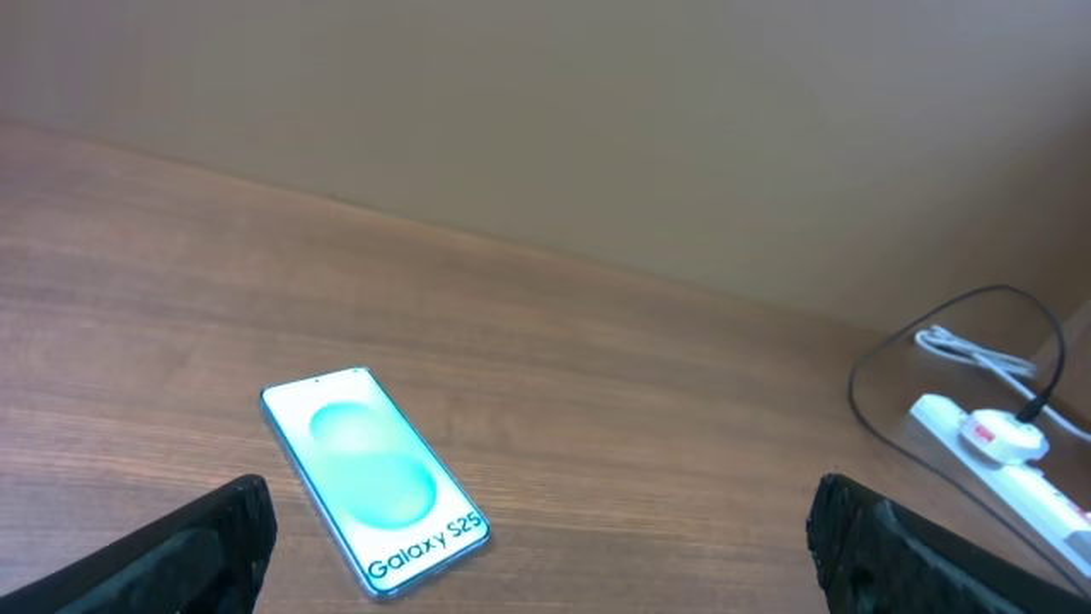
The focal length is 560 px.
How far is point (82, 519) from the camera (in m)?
0.236
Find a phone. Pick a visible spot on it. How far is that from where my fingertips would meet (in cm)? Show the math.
Where the fingertips would meet: at (540, 504), depth ≈ 9.5 cm
Phone: at (403, 517), depth ≈ 27.9 cm
Forward = object depth - fingertip depth = 27.9 - 9.5 = 18.4 cm
Right of the fingertips ≈ -7.1 cm
Down from the fingertips ≈ 7.2 cm
Total distance = sqrt(forward^2 + right^2 + down^2) = sqrt(18.4^2 + (-7.1)^2 + 7.2^2) = 21.0 cm
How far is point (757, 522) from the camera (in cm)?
37.7
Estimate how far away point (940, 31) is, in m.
0.589
